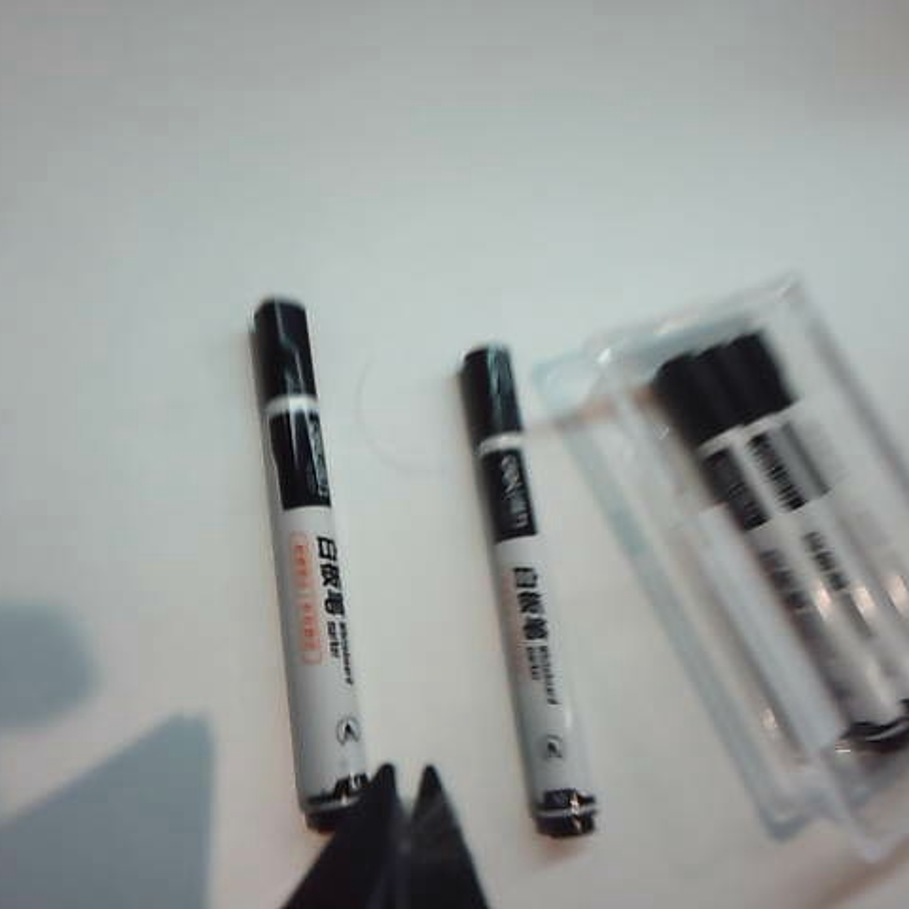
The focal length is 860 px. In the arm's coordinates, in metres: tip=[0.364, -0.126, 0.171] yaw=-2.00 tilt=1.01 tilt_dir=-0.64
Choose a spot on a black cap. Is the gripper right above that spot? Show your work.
Black cap: pixel (491, 398)
Going straight down, the gripper lands at: (268, 847)
Offset right in the image ≈ 0.049 m
Offset up in the image ≈ 0.127 m
Image right, in the arm's axes = (cos(yaw), sin(yaw)) = (cos(-2.00), sin(-2.00)) = (-0.416, -0.909)
Image up, in the arm's axes = (-sin(yaw), cos(yaw)) = (0.909, -0.416)
Move = offset right × image right + offset up × image up = 0.049 × (-0.416, -0.909) + 0.127 × (0.909, -0.416) = (0.095, -0.097) m
New position = tip + move = (0.364, -0.126) + (0.095, -0.097) = (0.459, -0.223) m
Distance to move = √(0.095² + (-0.097)²) = 0.136 m
Lined up (within 0.02 m)? 0.136 ≥ 0.02, so no
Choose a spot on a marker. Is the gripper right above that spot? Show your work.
Marker: pixel (561, 803)
Going straight down, the gripper lands at: (268, 847)
Offset right in the image ≈ 0.072 m
Offset up in the image ≈ 0.012 m
Image right, in the arm's axes = (cos(yaw), sin(yaw)) = (cos(-2.00), sin(-2.00)) = (-0.416, -0.909)
Image up, in the arm's axes = (-sin(yaw), cos(yaw)) = (0.909, -0.416)
Move = offset right × image right + offset up × image up = 0.072 × (-0.416, -0.909) + 0.012 × (0.909, -0.416) = (-0.019, -0.070) m
New position = tip + move = (0.364, -0.126) + (-0.019, -0.070) = (0.345, -0.196) m
Distance to move = √((-0.019)² + (-0.070)²) = 0.073 m
Lined up (within 0.02 m)? 0.073 ≥ 0.02, so no
